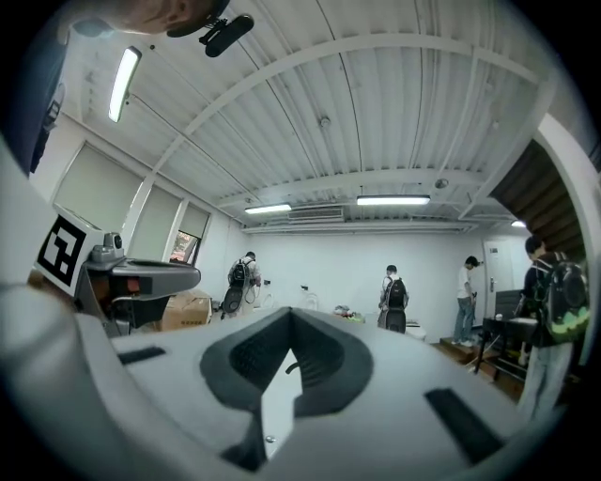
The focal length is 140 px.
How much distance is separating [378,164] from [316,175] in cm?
92.9

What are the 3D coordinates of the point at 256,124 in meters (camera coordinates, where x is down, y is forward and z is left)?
(-1.356, 1.364, 0.475)

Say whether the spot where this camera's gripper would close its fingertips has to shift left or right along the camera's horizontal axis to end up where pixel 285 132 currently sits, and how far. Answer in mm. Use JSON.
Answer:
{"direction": "left", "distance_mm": 127}

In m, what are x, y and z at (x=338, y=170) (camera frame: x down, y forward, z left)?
(-1.024, 1.936, -0.617)

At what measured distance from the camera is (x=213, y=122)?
1.30 meters

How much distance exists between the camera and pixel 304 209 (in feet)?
9.55

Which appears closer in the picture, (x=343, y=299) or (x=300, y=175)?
(x=300, y=175)

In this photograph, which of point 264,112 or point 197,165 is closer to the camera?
point 264,112

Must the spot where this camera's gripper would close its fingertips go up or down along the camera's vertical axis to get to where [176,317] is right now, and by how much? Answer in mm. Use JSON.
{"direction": "down", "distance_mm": 1041}

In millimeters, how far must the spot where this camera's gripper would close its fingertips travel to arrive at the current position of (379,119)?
1855

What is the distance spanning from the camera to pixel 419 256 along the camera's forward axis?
7.883ft

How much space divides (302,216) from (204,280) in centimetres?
285.8

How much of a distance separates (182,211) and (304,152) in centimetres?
277.7

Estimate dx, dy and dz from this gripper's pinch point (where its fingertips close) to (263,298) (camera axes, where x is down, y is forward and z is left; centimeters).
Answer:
(150.7, 340.5, 88.1)

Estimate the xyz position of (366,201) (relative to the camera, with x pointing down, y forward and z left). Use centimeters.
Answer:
(-56.8, 196.0, -104.7)

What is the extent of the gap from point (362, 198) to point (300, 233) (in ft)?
6.59

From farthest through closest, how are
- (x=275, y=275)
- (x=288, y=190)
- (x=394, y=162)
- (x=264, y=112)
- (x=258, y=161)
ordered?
(x=275, y=275), (x=288, y=190), (x=258, y=161), (x=394, y=162), (x=264, y=112)

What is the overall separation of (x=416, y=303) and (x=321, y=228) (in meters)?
2.54

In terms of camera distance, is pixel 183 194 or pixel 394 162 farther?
pixel 183 194

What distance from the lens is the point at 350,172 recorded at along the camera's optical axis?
1921 mm

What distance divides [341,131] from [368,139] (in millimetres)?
344

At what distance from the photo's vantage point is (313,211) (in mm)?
2868

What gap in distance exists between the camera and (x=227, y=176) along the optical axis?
2299mm

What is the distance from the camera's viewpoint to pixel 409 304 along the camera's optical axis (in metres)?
2.20

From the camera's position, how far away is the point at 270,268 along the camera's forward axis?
3725 millimetres

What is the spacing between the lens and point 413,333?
164.4cm

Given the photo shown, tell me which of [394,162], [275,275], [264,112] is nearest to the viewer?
[264,112]
